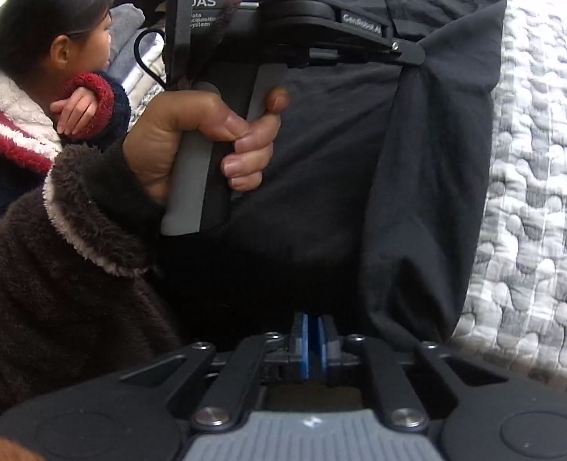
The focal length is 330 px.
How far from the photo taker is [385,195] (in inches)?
8.49

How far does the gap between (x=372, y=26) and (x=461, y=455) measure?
16.5cm

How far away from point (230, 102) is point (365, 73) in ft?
0.564

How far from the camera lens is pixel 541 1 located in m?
0.240

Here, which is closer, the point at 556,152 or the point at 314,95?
the point at 556,152

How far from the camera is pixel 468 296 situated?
0.174 m

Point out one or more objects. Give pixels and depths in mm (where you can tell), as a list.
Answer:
- black garment [419,145]: 220 mm
- person [62,56]

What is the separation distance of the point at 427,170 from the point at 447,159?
0.68 inches

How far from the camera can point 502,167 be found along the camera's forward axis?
19.2cm

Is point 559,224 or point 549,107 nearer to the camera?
point 559,224

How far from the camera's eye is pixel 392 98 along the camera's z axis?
249mm

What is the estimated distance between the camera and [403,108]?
22.4 cm

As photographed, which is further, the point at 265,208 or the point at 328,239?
the point at 265,208

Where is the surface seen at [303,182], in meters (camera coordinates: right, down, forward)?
(0.015, -0.036, 0.249)

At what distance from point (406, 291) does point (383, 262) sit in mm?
23

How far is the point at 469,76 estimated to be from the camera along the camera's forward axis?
0.734ft

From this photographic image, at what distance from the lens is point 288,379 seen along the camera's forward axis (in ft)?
0.294

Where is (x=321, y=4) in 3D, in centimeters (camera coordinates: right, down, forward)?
(1.4, -9.4, 11.4)
